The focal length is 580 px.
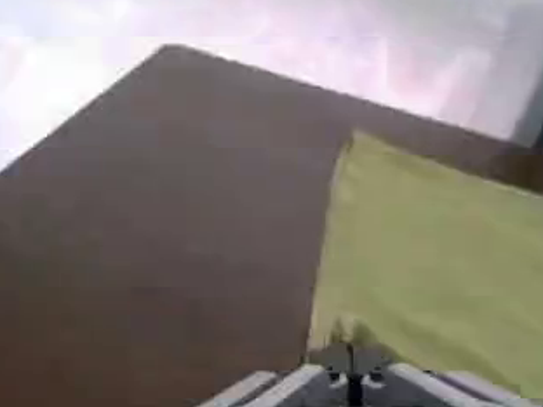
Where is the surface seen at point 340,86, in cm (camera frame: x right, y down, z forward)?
(11.0, -18.4, 90.3)

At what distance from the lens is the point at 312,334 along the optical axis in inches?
13.58

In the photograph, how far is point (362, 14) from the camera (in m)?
0.85

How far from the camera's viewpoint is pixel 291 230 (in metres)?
0.43

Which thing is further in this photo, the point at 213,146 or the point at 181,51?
the point at 181,51

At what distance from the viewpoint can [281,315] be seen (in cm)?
35.4

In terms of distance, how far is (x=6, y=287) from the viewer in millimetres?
340

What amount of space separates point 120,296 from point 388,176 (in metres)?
0.27

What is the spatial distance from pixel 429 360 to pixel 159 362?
0.512 feet

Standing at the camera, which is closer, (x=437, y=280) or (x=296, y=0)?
(x=437, y=280)

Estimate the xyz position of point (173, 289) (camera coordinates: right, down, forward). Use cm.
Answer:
(-6.0, 5.3, 36.0)

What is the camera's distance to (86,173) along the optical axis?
1.471 ft

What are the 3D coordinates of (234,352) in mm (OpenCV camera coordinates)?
(-21, 84, 325)

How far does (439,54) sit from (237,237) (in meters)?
0.57

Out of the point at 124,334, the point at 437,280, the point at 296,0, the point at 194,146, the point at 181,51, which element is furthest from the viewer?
the point at 296,0

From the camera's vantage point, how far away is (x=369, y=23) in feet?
2.79

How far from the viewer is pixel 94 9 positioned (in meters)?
0.93

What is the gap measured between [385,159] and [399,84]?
378mm

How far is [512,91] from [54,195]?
27.48 inches

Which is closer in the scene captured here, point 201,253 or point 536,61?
point 201,253

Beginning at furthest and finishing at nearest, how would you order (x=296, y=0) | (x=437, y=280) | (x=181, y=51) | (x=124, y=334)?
(x=296, y=0) → (x=181, y=51) → (x=437, y=280) → (x=124, y=334)

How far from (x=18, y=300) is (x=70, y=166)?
0.479ft

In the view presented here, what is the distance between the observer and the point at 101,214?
0.41 meters
